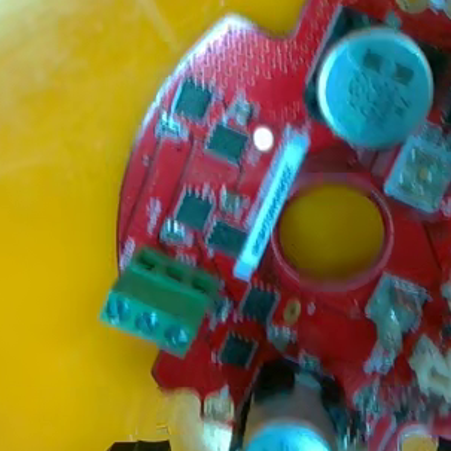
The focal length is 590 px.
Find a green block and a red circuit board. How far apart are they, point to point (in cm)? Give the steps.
Green block: pixel (162, 301), depth ≈ 9.4 cm
Red circuit board: pixel (234, 58), depth ≈ 9.5 cm
Offset across the image ≈ 4.1 cm
Depth offset = 9.5 − 9.4 = 0.1 cm
Total distance = √(offset across the image² + depth offset²) = √(4.1² + 0.1²) = 4.1 cm
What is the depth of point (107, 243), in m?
0.106
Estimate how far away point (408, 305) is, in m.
0.105
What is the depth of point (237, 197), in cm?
10.1
